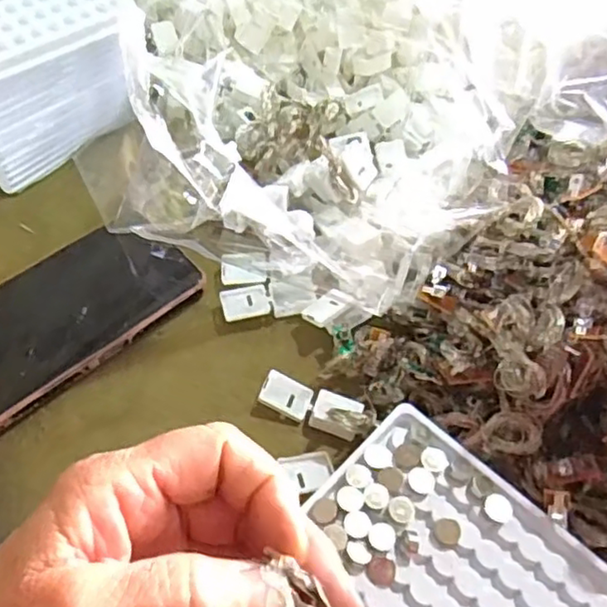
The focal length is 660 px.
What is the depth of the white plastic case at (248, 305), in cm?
38.4
